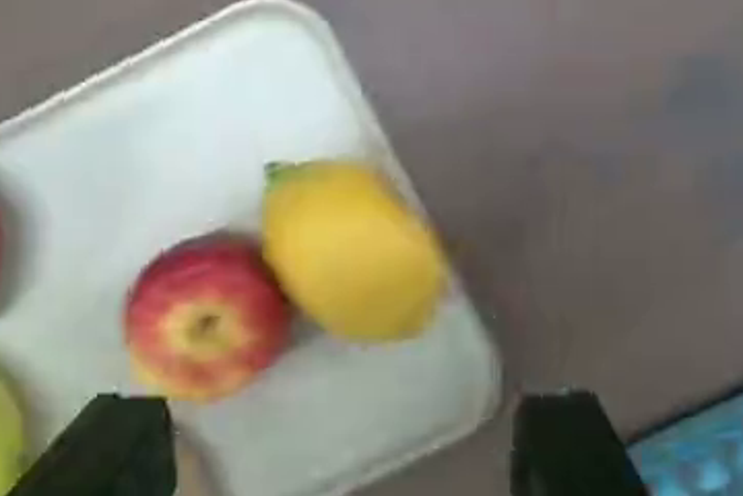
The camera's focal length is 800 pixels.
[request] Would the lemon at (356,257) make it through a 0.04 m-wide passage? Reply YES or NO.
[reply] NO
